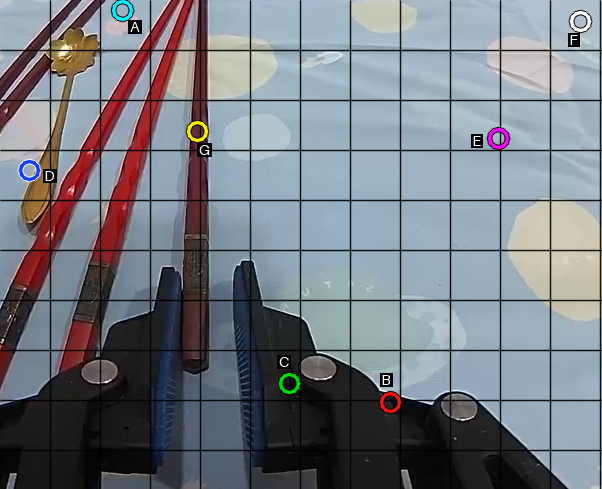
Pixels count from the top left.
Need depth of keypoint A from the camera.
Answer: The camera's distance to keypoint A comes out to 217 mm.
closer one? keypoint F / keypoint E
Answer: Of keypoint F and keypoint E, the shallower in depth is keypoint E.
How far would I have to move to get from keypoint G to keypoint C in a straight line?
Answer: Straight-line distance, keypoint G to keypoint C: 111 mm.
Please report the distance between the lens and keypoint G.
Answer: In camera coordinates, keypoint G has a depth of 161 mm.
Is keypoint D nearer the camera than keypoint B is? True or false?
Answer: false
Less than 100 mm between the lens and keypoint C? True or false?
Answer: true
